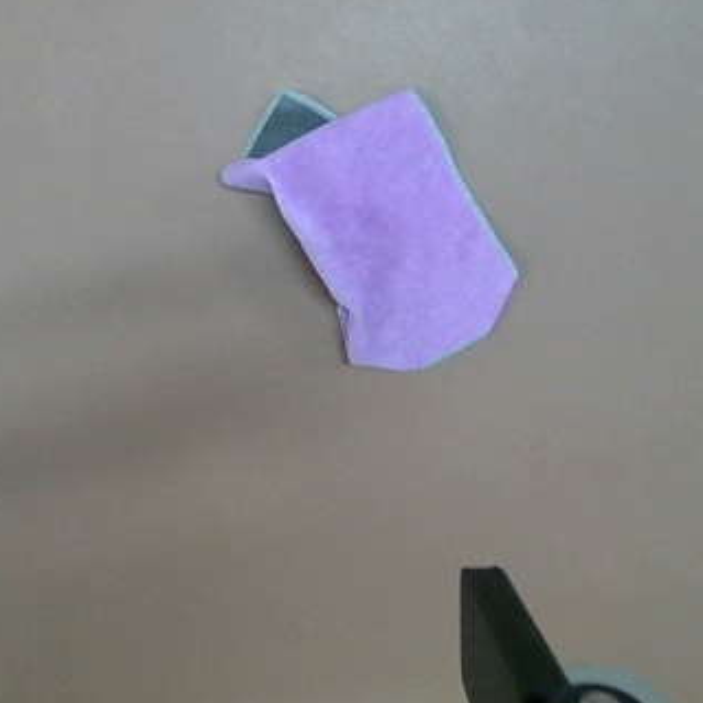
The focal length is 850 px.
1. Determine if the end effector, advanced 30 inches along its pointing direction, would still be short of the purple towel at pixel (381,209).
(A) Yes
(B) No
(B)
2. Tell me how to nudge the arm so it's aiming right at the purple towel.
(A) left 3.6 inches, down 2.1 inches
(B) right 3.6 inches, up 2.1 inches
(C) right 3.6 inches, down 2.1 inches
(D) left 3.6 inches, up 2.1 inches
(B)
